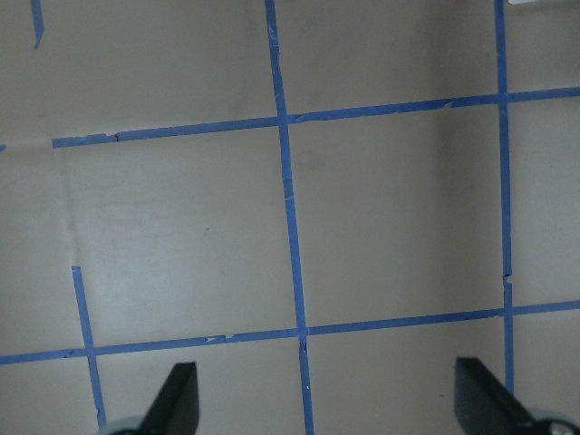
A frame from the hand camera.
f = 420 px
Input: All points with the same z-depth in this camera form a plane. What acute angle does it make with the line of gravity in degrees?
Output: roughly 81°
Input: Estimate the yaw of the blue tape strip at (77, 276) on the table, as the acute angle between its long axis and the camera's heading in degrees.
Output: roughly 1°
